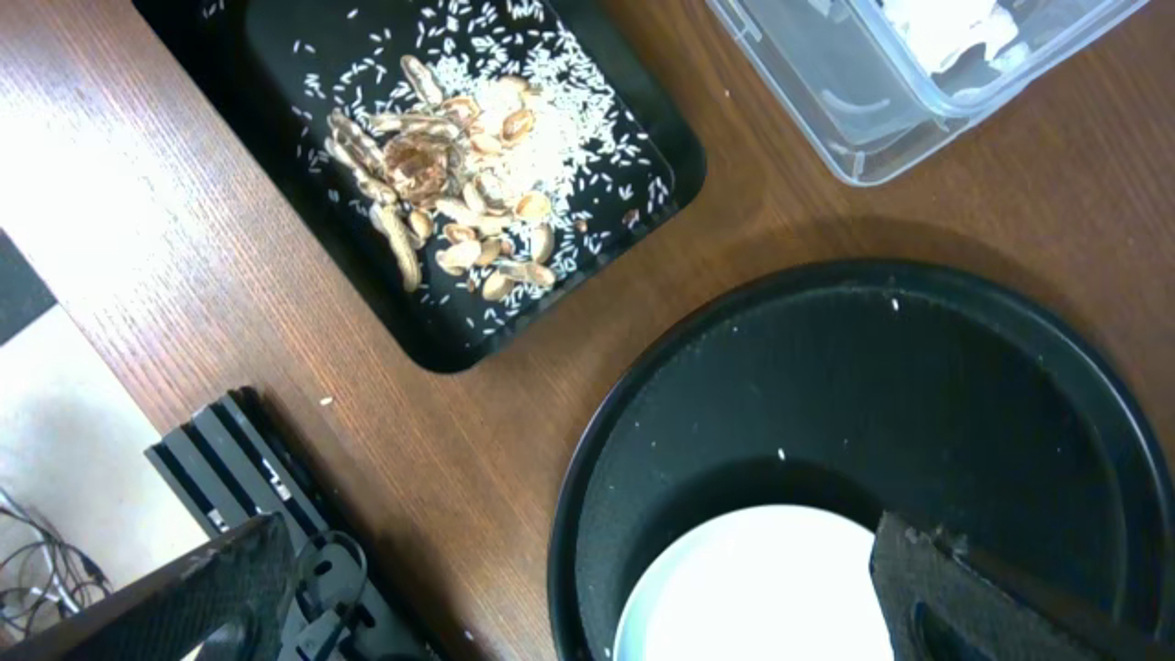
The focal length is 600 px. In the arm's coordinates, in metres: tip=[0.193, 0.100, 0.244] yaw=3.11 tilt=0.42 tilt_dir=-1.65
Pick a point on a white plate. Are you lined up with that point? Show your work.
White plate: pixel (753, 588)
Spot straight below the gripper: (578, 375)
Offset right in the image ≈ 0.107 m
Offset up in the image ≈ -0.129 m
Image right, in the arm's axes = (cos(yaw), sin(yaw)) = (cos(3.11), sin(3.11)) = (-1.000, 0.032)
Image up, in the arm's axes = (-sin(yaw), cos(yaw)) = (-0.032, -1.000)
Move = offset right × image right + offset up × image up = 0.107 × (-1.000, 0.032) + (-0.129) × (-0.032, -1.000) = (-0.103, 0.132) m
New position = tip + move = (0.193, 0.100) + (-0.103, 0.132) = (0.090, 0.232) m
Distance to move = √((-0.103)² + 0.132²) = 0.167 m
Lined up (within 0.02 m)? 0.167 ≥ 0.02, so no
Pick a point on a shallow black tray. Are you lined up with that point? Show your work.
Shallow black tray: pixel (641, 175)
Spot straight below the gripper: (578, 375)
Offset right in the image ≈ 0.035 m
Offset up in the image ≈ 0.117 m
Image right, in the arm's axes = (cos(yaw), sin(yaw)) = (cos(3.11), sin(3.11)) = (-1.000, 0.032)
Image up, in the arm's axes = (-sin(yaw), cos(yaw)) = (-0.032, -1.000)
Move = offset right × image right + offset up × image up = 0.035 × (-1.000, 0.032) + 0.117 × (-0.032, -1.000) = (-0.039, -0.116) m
New position = tip + move = (0.193, 0.100) + (-0.039, -0.116) = (0.154, -0.016) m
Distance to move = √((-0.039)² + (-0.116)²) = 0.122 m
Lined up (within 0.02 m)? 0.122 ≥ 0.02, so no
